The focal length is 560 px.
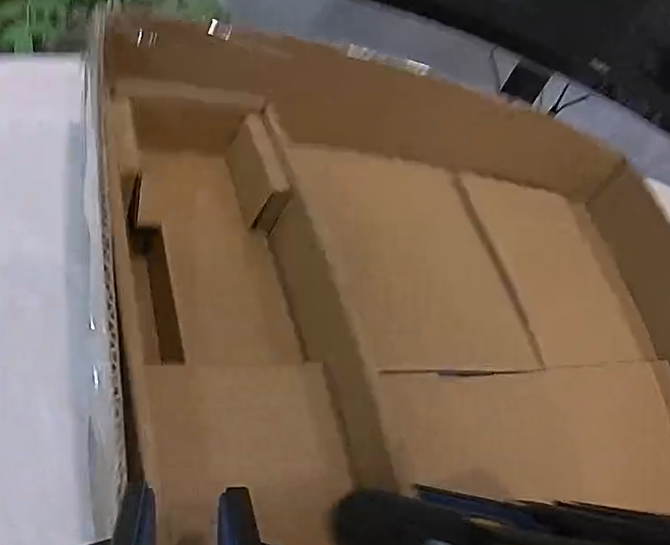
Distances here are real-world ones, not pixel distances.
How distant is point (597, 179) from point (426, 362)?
1.054 ft

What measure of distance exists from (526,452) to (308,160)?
0.196m

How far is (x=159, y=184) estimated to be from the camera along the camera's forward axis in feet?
0.797

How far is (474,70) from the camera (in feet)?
3.683

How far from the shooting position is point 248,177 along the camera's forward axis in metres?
0.250

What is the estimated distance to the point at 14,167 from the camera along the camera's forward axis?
29.8cm

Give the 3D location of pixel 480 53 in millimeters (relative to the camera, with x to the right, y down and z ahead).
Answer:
(326, -457, 1087)

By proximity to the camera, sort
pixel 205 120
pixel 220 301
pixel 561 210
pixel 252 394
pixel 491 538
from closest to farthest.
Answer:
pixel 491 538
pixel 252 394
pixel 220 301
pixel 205 120
pixel 561 210

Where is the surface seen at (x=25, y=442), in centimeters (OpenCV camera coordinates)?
(-13.4, 7.4, 20.8)

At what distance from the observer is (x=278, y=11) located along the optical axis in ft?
3.111

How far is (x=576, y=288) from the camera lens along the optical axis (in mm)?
392

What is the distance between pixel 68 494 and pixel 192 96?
0.192 m

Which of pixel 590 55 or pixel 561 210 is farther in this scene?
pixel 590 55

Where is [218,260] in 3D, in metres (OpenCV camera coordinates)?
(-0.048, -0.005, 0.228)

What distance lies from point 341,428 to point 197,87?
0.179 meters

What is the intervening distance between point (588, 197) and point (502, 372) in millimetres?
283

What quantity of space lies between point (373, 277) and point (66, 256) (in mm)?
163

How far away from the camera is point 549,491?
25.7cm

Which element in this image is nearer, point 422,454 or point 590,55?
point 422,454

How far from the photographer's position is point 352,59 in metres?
0.300

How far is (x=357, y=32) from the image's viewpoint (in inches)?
40.05

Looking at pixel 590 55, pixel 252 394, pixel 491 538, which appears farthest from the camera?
pixel 590 55
